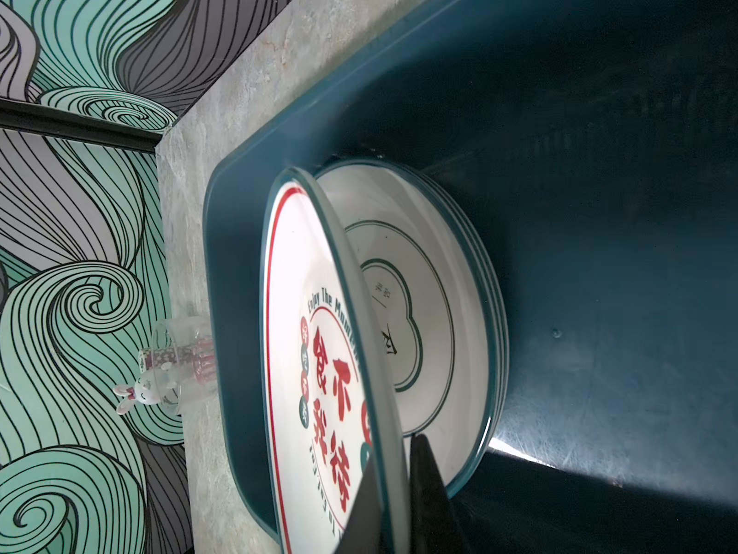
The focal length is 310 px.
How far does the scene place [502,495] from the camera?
0.17m

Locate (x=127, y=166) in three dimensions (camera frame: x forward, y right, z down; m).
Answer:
(0.603, -0.429, -0.186)

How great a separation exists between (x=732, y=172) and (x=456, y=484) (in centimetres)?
16.7

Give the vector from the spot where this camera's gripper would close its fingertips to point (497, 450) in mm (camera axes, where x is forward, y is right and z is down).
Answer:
(77, 65, 44)

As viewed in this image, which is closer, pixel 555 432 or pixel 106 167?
pixel 555 432

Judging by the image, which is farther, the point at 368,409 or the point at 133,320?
the point at 133,320

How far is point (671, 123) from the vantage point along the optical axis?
10.9 centimetres

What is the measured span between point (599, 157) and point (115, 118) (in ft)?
2.30

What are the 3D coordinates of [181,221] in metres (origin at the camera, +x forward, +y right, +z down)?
(0.523, -0.291, -0.082)

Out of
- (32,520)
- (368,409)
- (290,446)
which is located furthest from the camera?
(32,520)

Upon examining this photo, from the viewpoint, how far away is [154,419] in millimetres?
625

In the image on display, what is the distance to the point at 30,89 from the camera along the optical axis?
474 millimetres

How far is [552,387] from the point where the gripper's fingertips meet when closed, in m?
0.10

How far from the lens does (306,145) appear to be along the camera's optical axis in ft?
0.65

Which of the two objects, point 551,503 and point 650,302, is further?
point 551,503

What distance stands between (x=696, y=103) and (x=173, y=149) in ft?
2.02

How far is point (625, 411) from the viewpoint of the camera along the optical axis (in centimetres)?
12.8

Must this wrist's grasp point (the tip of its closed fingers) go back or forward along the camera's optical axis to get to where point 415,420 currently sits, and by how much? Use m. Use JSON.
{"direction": "forward", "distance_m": 0.087}

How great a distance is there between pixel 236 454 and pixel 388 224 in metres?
0.22

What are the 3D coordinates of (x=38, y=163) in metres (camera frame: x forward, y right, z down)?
(0.529, -0.501, -0.164)

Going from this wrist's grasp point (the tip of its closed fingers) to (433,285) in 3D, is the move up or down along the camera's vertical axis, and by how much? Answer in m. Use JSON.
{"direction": "up", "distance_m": 0.045}

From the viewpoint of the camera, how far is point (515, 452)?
0.539 feet

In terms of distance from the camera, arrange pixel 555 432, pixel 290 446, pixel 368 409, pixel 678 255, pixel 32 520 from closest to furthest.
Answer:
pixel 368 409 → pixel 678 255 → pixel 555 432 → pixel 290 446 → pixel 32 520

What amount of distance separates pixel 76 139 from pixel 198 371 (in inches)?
16.39

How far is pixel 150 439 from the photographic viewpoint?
620mm

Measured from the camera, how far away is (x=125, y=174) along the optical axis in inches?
23.68

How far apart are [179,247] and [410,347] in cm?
49.7
